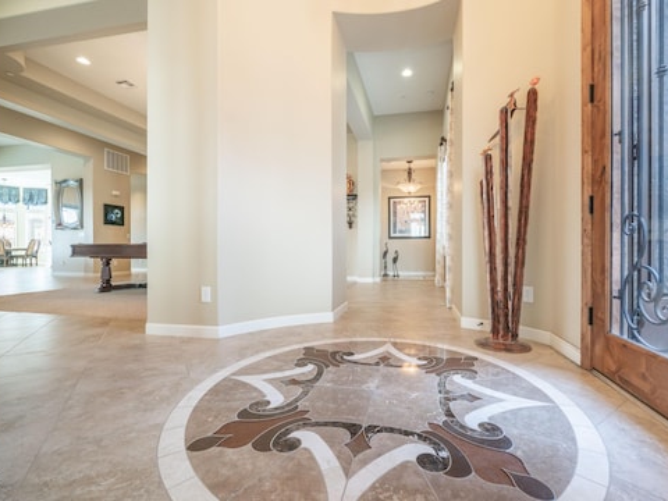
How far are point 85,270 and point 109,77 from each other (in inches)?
190

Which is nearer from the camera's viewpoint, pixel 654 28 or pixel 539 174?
pixel 654 28

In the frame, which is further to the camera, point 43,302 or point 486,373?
point 43,302

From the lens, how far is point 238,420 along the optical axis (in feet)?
4.52

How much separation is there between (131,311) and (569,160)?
449 cm

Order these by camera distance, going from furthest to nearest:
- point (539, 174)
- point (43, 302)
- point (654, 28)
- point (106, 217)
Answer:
1. point (106, 217)
2. point (43, 302)
3. point (539, 174)
4. point (654, 28)

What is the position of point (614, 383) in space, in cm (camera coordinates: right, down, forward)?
(146, 69, 155)

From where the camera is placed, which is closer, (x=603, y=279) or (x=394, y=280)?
(x=603, y=279)

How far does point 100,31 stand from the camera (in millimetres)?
3698

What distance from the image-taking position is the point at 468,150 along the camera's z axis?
2.76 m

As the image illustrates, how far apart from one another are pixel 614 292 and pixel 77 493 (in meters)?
2.37

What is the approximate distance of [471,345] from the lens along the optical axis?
2296 millimetres

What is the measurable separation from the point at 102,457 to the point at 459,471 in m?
1.20

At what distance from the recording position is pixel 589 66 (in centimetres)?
177

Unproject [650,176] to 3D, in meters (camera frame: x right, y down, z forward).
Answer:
(1.50, -0.35, 1.40)

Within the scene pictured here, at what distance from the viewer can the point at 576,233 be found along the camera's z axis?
1.88 meters

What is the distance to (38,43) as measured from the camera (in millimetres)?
4157

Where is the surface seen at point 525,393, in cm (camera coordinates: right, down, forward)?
(96, 71, 152)

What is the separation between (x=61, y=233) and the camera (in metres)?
8.47

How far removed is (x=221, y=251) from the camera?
2.72 metres

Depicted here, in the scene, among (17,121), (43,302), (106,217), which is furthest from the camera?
(106,217)

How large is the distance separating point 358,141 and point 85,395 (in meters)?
6.16

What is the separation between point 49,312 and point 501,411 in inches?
182
